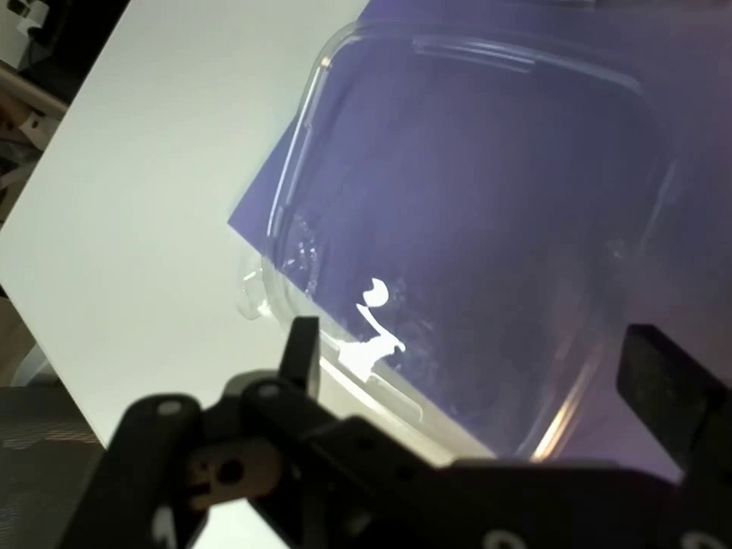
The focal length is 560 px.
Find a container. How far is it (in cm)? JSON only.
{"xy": [477, 166], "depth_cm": 24.6}
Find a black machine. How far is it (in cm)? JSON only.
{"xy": [342, 490], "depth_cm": 8.7}
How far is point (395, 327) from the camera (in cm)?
24.6
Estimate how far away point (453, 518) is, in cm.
7.4
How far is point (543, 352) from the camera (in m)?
0.205
